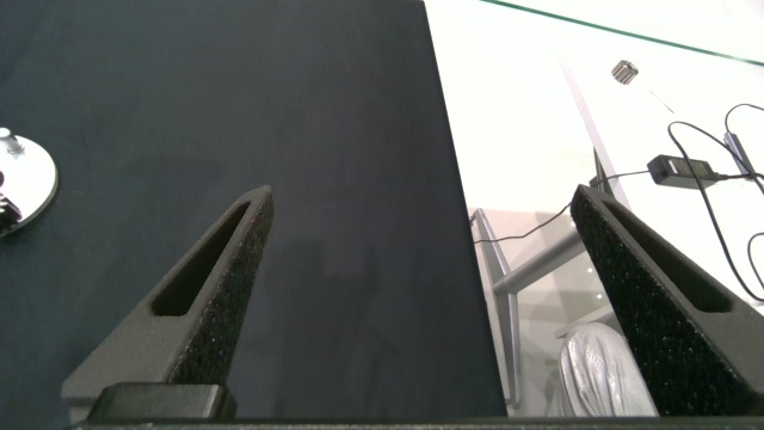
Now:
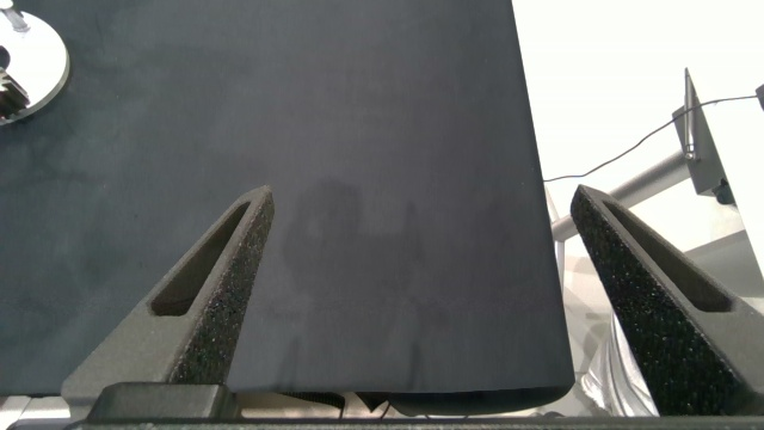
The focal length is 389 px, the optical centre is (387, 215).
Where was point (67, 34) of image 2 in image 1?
[56, 152]
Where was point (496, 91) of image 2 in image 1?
[433, 180]
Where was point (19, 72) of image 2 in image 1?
[13, 189]
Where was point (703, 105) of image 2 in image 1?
[608, 179]
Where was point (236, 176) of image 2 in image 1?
hidden
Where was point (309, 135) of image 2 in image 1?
[273, 230]
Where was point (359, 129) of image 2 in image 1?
[317, 222]
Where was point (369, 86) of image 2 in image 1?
[324, 183]
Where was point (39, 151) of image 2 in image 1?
[28, 260]
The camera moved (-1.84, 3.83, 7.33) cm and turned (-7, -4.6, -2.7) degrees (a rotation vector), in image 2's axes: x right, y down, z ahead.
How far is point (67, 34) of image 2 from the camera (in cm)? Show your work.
Match in image 1: (56, 152)
Lens distortion: small
Corrected for the turn = (56, 152) rotated by (7, 4.6, 2.7) degrees = (102, 93)
Disparity in y = 93 - 34 = 59 px
Pixels from centre = 93 - 215 = -122 px
Depth = (focal length * move down - pixels from centre * move ahead) / disparity = (389 * 3.83 - (-122) * 7.33) / 59 = (1489.87 - (-894.26)) / 59 = 2384.13 / 59 = 40.4 cm
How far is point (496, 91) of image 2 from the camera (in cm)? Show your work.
Match in image 1: (433, 180)
Lens distortion: small
Corrected for the turn = (433, 180) rotated by (7, 4.6, 2.7) degrees = (469, 134)
Disparity in y = 134 - 91 = 43 px
Pixels from centre = 134 - 215 = -81 px
Depth = (focal length * move down - pixels from centre * move ahead) / disparity = (389 * 3.83 - (-81) * 7.33) / 43 = (1489.87 - (-593.73)) / 43 = 2083.6 / 43 = 48.5 cm
